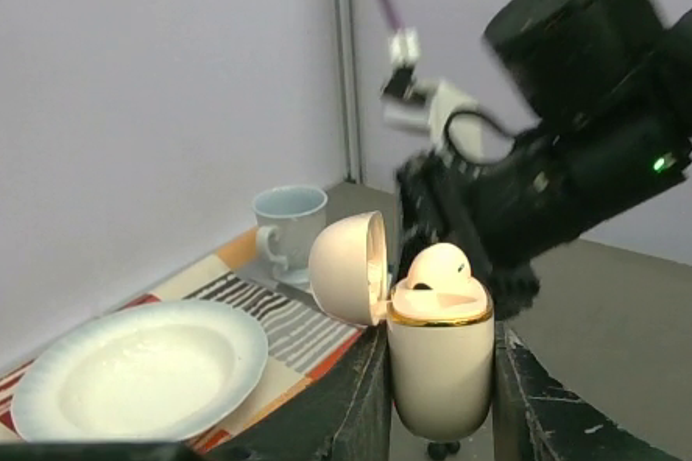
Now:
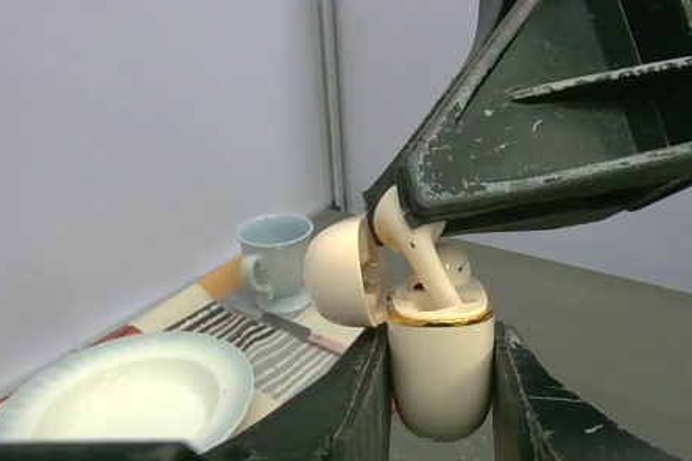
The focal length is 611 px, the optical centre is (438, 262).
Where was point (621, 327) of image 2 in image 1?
[632, 302]
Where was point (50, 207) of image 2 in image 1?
[71, 178]
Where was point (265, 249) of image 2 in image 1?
[280, 221]
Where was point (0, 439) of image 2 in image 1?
[25, 404]
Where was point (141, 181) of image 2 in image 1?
[159, 152]
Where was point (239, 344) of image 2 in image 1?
[254, 313]
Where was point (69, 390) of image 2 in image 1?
[91, 354]
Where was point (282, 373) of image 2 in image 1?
[296, 341]
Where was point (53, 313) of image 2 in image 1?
[76, 281]
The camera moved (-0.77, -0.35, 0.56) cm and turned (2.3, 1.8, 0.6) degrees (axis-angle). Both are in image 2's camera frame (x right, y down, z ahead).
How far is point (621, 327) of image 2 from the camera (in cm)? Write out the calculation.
In image 1: (632, 302)
Lens distortion: small
Without the rotation = (632, 302) rotated by (-2.3, -1.8, -0.6) degrees = (612, 324)
Disparity in x = 612 - 621 = -9 px, too small to triangulate
Depth ≈ 69.5 cm
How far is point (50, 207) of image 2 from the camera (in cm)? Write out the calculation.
In image 1: (71, 178)
Lens distortion: small
Without the rotation = (71, 178) rotated by (-2.3, -1.8, -0.6) degrees = (45, 205)
Disparity in x = 45 - 50 = -5 px, too small to triangulate
Depth ≈ 62.1 cm
